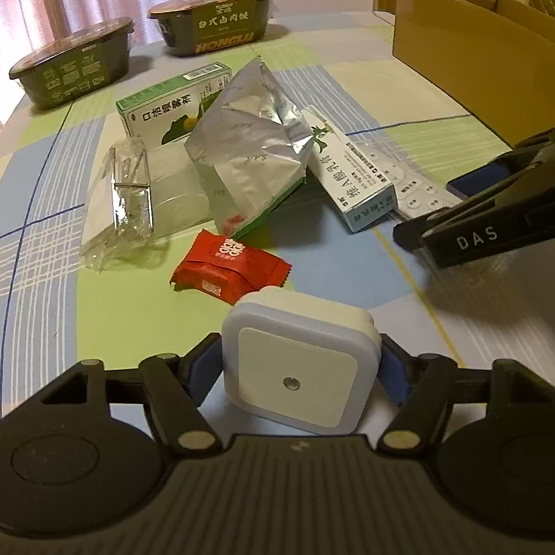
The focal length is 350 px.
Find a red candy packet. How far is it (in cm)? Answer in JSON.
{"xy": [227, 265], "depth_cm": 20.4}
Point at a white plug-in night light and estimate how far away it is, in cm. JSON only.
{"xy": [295, 379], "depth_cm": 13.0}
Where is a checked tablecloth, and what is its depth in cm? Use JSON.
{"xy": [402, 93], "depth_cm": 38.2}
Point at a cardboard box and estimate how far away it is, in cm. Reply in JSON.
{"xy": [485, 53], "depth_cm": 29.1}
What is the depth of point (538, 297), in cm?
20.4
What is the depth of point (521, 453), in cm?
4.9
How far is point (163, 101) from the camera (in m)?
0.283
